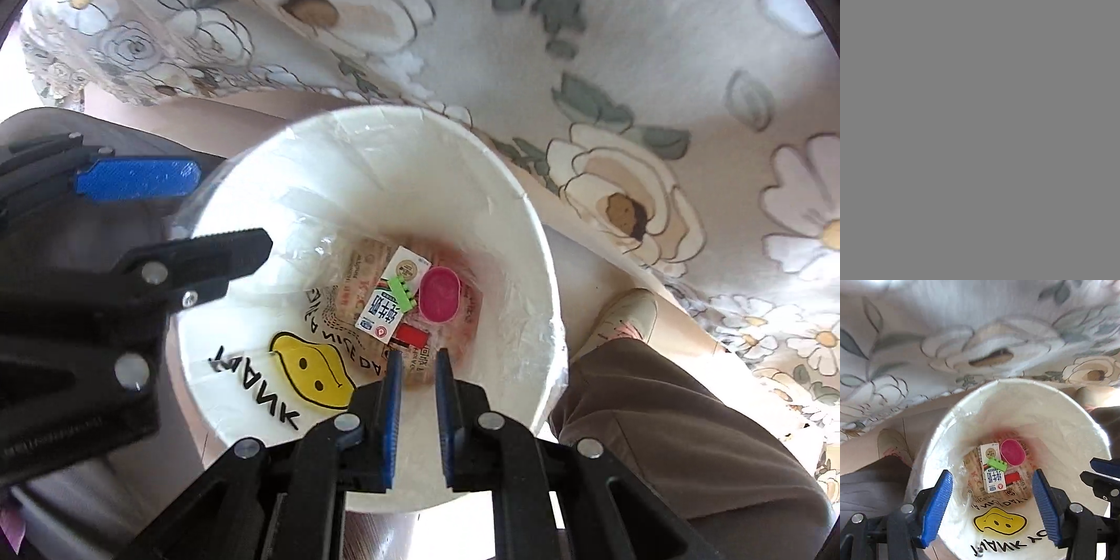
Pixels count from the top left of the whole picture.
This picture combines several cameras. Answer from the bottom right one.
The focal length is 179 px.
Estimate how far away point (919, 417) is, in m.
0.467
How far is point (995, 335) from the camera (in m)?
0.075
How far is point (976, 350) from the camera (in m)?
0.088
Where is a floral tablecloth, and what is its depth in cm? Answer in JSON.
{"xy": [963, 323], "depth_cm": 6.1}
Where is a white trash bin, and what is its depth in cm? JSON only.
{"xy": [1085, 422], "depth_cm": 21.4}
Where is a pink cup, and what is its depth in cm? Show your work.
Position in the image: (1013, 452)
Endpoints: (1002, 442), (1022, 462)
Size in pixels = √((1022 - 1002)² + (462 - 442)²) = 28 px
Physical size ≈ 6.9 cm
Distance from the camera = focal length × physical size / size in pixels = 179 × 6.9 / 28 = 44.1 cm
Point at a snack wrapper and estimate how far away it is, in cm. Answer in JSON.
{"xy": [1018, 487], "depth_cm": 42.1}
